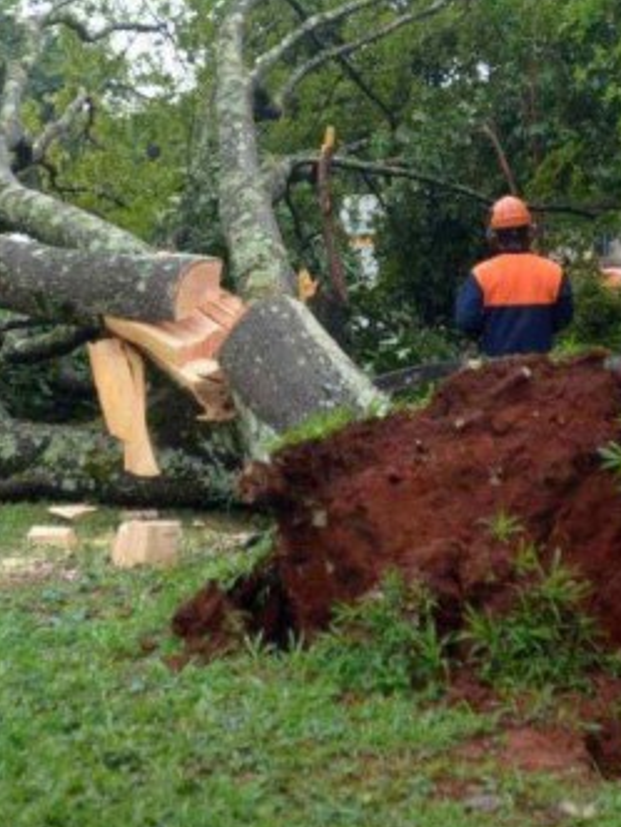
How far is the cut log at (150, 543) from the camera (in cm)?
588.3
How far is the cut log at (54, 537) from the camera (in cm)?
634.4
